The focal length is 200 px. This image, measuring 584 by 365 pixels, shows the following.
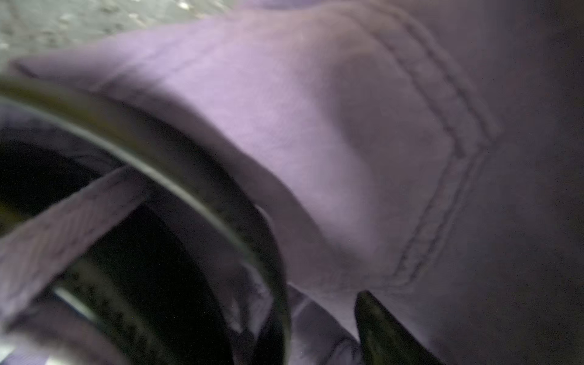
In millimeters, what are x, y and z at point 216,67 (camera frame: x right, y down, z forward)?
(-21, -34, 66)

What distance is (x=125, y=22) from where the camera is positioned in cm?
8.3

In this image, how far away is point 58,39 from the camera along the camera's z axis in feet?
0.268

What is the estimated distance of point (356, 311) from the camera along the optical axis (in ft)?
0.266

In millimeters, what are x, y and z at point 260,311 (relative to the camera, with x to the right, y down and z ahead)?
(-10, 58, 98)

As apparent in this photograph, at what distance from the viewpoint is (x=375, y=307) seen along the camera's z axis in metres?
0.075

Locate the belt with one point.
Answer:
[189,177]

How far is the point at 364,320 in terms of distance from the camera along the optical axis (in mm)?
76

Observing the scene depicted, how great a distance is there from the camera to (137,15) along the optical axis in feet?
0.271

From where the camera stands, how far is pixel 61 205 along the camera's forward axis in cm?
5.4

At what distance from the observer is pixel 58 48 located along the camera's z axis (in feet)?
0.264
